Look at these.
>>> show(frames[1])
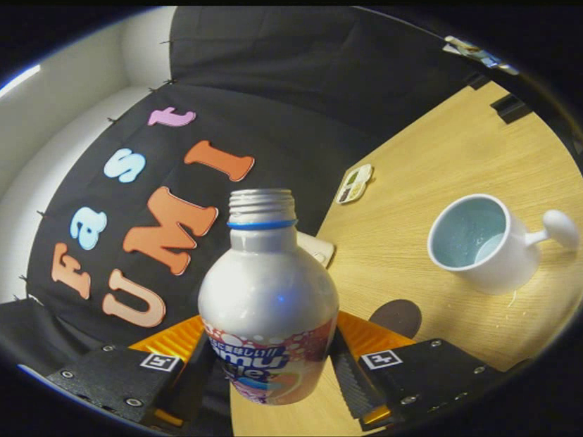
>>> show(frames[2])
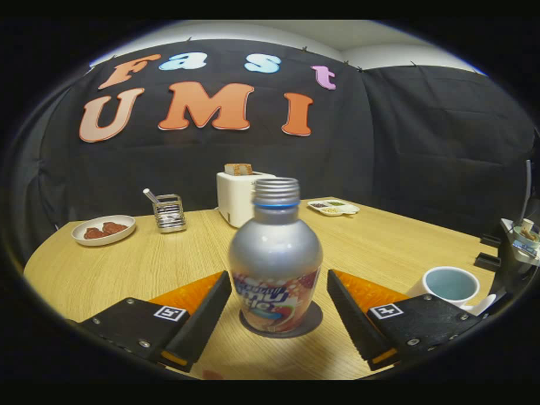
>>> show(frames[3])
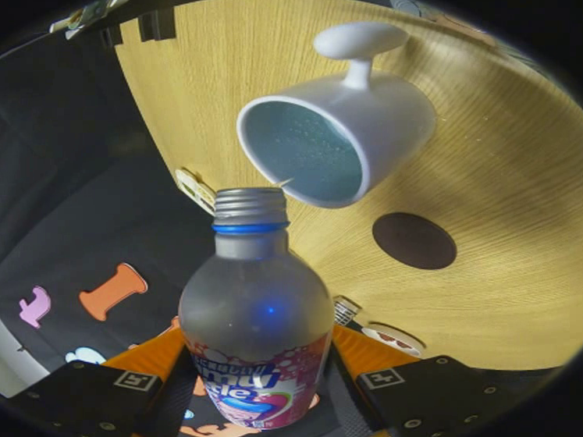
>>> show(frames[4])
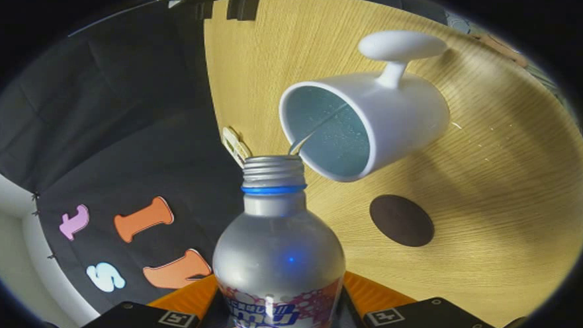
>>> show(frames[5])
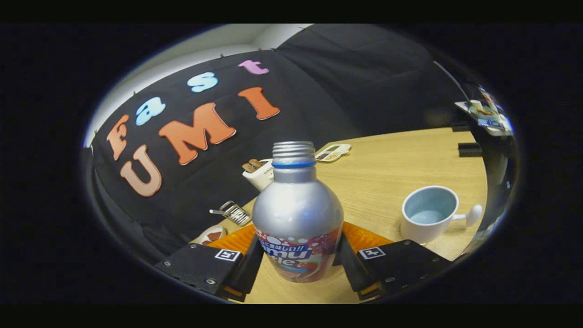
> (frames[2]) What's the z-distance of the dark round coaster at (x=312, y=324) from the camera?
About 159 millimetres.
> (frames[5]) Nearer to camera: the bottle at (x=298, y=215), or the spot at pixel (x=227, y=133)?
The bottle at (x=298, y=215).
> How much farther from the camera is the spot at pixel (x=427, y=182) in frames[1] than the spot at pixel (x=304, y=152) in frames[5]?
190 millimetres.
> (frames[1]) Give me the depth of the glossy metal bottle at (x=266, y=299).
About 81 millimetres.
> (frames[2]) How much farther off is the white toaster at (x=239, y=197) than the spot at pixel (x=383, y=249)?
About 94 millimetres.
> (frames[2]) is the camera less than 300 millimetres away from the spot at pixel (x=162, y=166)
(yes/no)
No.
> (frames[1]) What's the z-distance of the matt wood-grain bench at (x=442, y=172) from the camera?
About 260 millimetres.
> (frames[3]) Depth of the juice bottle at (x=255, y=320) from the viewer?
About 80 millimetres.
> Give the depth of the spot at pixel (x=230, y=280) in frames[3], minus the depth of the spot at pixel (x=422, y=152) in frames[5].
-177 millimetres.
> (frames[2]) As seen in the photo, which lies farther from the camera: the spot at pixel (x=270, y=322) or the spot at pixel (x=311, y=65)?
The spot at pixel (x=311, y=65).
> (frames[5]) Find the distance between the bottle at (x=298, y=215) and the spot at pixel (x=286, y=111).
About 674 millimetres.
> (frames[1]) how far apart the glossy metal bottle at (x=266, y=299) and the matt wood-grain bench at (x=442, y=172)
About 299 millimetres.
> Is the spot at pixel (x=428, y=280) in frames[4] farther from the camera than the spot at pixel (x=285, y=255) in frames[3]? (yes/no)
Yes.
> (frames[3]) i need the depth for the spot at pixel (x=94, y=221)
About 545 millimetres.
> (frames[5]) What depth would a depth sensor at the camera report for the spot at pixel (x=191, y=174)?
About 566 millimetres.
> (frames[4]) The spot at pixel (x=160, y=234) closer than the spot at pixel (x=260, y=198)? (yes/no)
No.
